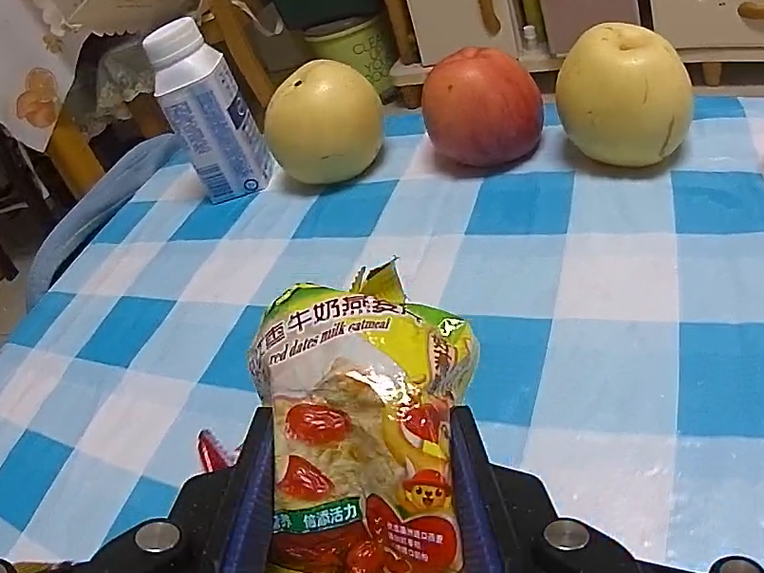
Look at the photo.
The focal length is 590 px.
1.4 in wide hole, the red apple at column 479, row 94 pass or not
nope
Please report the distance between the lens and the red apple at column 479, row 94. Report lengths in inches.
~12.4 in
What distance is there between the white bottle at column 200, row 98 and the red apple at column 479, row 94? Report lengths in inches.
~7.4 in
